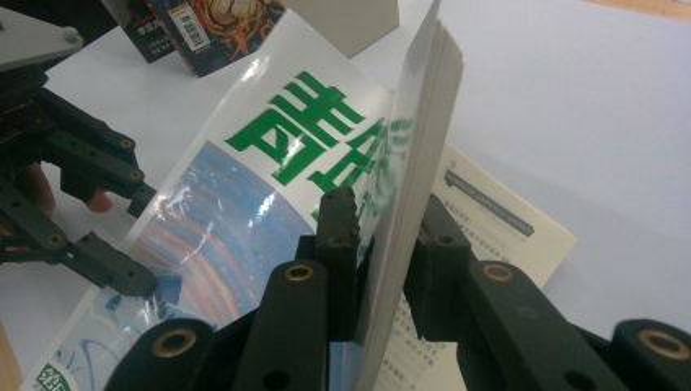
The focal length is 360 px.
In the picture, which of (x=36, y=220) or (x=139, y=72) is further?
(x=139, y=72)

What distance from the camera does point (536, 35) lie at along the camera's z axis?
29.8 centimetres

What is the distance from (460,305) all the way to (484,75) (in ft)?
0.84

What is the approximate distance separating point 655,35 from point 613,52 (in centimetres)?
3.6

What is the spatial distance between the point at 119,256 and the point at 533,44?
1.091 feet

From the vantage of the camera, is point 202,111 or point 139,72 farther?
point 139,72

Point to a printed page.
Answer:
(496,220)

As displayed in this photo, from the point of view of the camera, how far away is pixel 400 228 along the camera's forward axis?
0.230 ft

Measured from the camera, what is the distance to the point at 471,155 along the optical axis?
9.71 inches

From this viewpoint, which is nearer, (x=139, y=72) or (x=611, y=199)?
(x=611, y=199)

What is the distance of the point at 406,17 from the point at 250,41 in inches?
6.28

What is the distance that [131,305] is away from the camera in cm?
20.6

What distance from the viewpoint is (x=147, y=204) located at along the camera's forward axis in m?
0.20

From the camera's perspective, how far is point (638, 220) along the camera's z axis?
0.660 feet

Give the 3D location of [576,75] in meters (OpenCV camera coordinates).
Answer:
(0.175, -0.090, 0.266)

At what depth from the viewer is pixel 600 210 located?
0.21m

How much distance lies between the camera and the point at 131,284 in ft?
0.58

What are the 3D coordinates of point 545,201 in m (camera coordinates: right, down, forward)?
(0.124, 0.004, 0.218)
